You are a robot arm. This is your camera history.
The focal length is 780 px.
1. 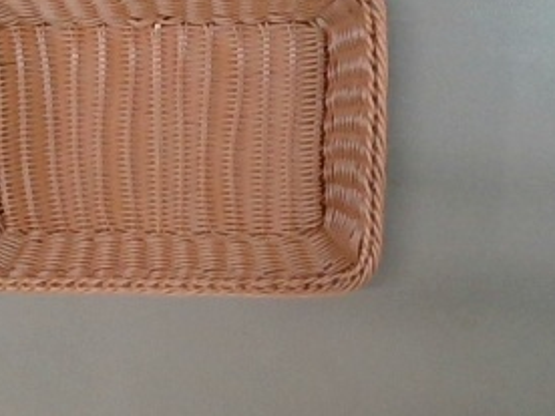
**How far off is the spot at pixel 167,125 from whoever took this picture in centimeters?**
63.2

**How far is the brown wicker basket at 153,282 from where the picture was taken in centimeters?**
60.1

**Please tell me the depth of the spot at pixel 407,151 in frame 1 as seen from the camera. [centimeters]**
65.8

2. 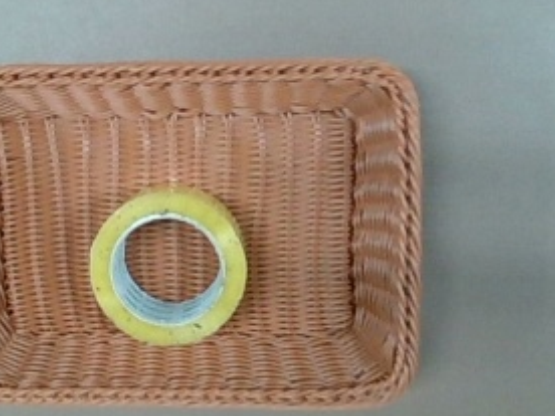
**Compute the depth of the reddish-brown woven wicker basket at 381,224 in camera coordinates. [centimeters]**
57.3

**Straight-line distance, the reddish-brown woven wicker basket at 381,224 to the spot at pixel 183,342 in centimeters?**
17.6

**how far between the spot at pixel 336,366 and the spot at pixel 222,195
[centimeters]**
15.4

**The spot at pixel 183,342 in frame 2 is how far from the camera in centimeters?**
60.5

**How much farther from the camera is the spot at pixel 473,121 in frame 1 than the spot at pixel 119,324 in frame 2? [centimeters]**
9.8

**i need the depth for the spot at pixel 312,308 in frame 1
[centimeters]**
67.7

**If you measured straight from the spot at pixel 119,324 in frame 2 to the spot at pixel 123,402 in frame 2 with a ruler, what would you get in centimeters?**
5.8

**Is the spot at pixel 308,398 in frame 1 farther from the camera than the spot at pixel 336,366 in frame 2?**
yes

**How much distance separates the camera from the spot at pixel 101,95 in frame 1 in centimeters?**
62.3

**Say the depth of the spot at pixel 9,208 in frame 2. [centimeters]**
59.0

